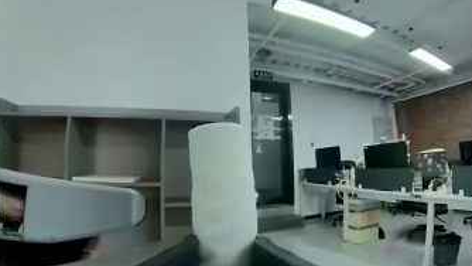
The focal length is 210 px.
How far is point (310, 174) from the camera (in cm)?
350.4
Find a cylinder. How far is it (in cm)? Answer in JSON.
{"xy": [222, 187], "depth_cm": 10.3}
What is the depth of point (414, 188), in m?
1.722
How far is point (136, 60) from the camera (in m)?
0.802
